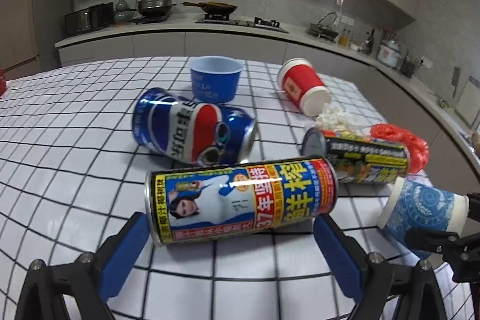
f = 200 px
**What's the distance to the crushed Pepsi can at (192, 132) from the camera position, in cm? Round it.**
16

**Give me the range from the camera to the kitchen counter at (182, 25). In cm, please. Round it.**
129

**would the colourful printed can at (240, 199) be more than 3 cm across**
Yep.

